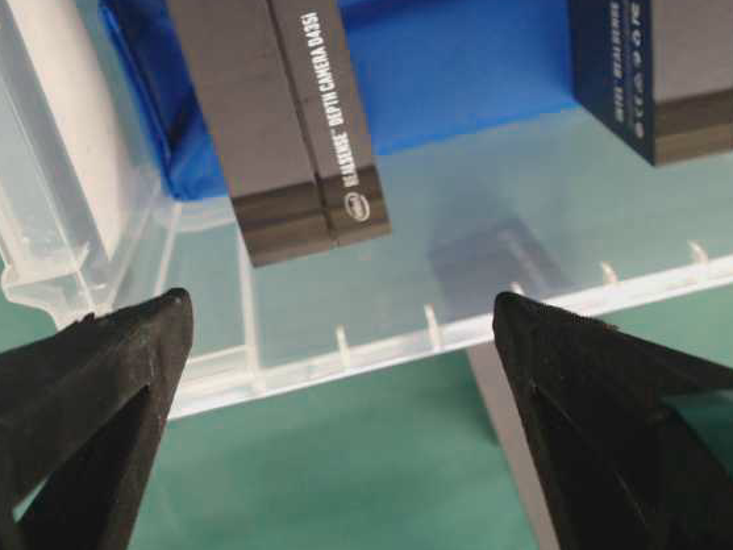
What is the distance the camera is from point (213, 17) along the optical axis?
0.856 feet

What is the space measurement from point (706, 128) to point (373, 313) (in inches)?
5.45

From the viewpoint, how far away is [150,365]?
140 mm

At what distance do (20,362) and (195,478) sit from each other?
397 mm

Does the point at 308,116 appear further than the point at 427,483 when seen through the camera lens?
No

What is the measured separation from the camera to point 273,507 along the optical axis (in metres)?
0.512

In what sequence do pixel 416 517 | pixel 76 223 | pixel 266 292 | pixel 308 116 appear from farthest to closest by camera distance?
pixel 416 517
pixel 266 292
pixel 308 116
pixel 76 223

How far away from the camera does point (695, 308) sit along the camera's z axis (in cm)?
49.3

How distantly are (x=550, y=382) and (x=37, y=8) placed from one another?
0.202m

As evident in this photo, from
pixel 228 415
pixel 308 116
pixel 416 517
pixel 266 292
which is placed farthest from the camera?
pixel 416 517

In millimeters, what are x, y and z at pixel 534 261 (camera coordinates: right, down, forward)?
(59, -5, 298)

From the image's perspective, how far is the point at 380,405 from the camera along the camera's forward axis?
49.0 centimetres

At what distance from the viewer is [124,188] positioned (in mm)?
304

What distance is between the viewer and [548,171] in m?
0.351

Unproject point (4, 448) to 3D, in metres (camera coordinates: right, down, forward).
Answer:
(-0.040, 0.019, 0.092)

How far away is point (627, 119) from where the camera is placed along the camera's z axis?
327 millimetres

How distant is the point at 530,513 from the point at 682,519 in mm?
459

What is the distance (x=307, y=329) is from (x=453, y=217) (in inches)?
3.28

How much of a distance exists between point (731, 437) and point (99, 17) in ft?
0.941

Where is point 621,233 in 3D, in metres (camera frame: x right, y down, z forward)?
(0.091, -0.015, 0.302)

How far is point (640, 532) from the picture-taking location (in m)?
0.125

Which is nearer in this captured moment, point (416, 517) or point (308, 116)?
point (308, 116)

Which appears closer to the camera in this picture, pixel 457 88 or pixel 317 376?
pixel 317 376
